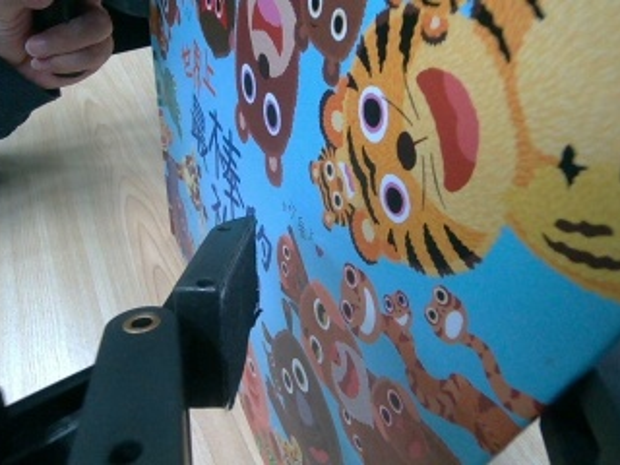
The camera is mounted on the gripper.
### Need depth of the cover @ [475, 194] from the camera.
2.2 inches

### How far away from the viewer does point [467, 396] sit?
2.6 inches

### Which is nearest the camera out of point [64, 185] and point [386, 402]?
Point [386, 402]

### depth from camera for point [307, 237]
4.0 inches

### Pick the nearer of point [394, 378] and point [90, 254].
Point [394, 378]

